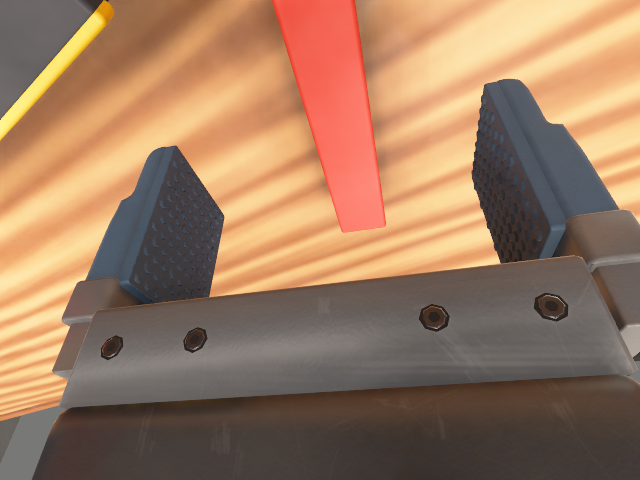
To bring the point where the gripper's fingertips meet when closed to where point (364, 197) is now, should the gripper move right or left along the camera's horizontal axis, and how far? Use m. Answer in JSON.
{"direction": "right", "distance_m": 0.021}

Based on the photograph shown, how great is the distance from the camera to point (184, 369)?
6.7 cm

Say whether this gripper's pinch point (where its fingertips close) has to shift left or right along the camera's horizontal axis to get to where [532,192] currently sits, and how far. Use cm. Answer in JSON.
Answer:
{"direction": "right", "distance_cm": 4.2}

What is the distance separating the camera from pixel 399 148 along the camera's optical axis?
21.4 cm

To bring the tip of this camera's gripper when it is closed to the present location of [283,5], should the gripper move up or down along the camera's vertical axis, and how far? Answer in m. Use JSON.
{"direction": "up", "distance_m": 0.054}

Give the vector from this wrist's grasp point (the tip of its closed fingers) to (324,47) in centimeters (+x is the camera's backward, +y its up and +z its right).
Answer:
(-1.2, 4.5, -0.2)

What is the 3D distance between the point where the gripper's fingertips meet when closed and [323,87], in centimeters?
4.3

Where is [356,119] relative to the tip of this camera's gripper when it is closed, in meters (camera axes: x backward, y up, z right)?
(-0.037, 0.026, 0.012)

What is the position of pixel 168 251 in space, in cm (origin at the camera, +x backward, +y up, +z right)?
(-10.9, -0.3, -4.4)

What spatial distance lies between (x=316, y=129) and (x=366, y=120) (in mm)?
23

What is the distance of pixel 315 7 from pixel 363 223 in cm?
12.2

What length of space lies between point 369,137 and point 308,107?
32 millimetres

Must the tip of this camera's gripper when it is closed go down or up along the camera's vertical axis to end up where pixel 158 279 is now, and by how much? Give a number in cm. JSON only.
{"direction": "down", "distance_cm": 3.8}

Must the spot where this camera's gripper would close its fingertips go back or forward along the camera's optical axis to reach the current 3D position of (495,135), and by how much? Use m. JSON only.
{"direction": "back", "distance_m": 0.029}

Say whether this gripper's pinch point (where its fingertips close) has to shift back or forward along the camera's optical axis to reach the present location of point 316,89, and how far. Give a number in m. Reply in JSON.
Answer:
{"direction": "forward", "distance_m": 0.025}

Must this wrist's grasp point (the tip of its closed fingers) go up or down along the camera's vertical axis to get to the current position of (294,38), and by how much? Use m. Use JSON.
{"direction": "up", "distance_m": 0.047}

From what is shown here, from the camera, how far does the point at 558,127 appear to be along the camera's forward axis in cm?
8.9

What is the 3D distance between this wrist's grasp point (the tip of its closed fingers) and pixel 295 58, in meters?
0.05

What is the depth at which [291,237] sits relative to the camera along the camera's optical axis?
0.930 ft

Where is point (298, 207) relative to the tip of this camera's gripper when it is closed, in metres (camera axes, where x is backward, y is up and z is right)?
(-0.127, -0.005, -0.018)
